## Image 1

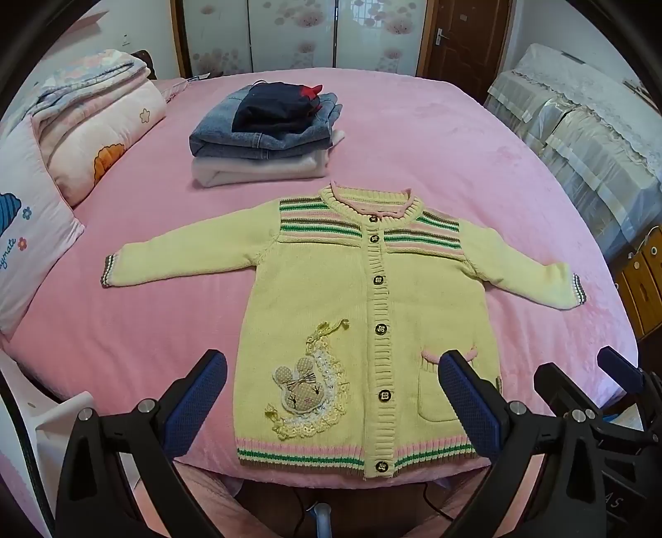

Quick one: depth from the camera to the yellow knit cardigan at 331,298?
around 30.6cm
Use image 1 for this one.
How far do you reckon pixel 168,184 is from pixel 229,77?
around 124.9cm
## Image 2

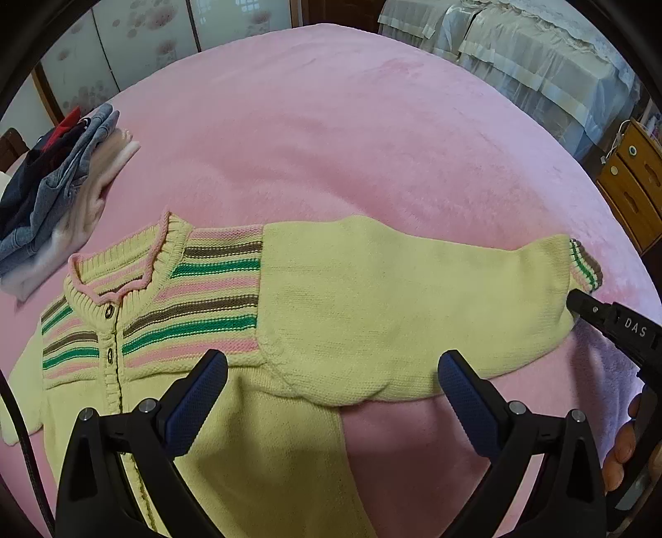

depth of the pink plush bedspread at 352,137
around 24.0cm
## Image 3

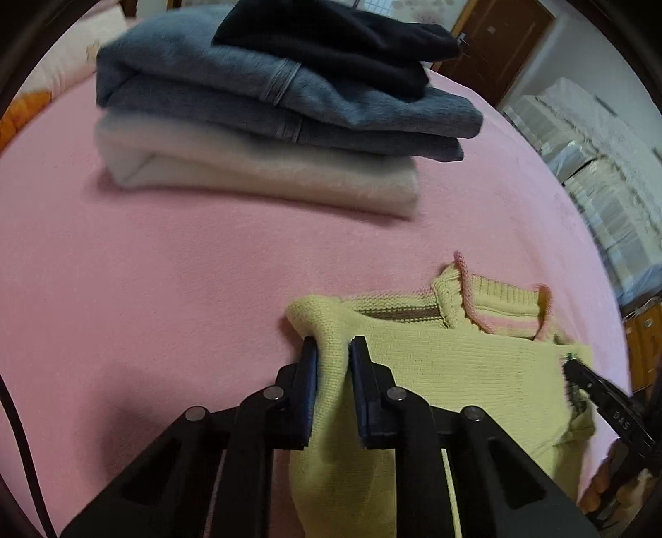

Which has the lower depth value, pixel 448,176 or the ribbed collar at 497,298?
the ribbed collar at 497,298
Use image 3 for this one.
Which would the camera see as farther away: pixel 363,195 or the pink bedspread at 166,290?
pixel 363,195
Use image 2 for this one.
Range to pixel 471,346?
around 13.8cm
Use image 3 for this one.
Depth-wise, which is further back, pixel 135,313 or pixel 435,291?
pixel 435,291
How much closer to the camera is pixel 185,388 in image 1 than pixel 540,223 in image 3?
22.7cm
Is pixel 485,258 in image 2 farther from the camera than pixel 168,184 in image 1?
no
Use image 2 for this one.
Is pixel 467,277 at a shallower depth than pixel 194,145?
yes
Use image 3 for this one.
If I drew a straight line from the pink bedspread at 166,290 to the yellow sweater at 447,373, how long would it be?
around 15.9cm
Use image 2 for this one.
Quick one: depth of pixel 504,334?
around 14.1cm
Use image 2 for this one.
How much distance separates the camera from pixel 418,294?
around 15.5cm
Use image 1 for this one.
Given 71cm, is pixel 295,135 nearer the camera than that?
yes
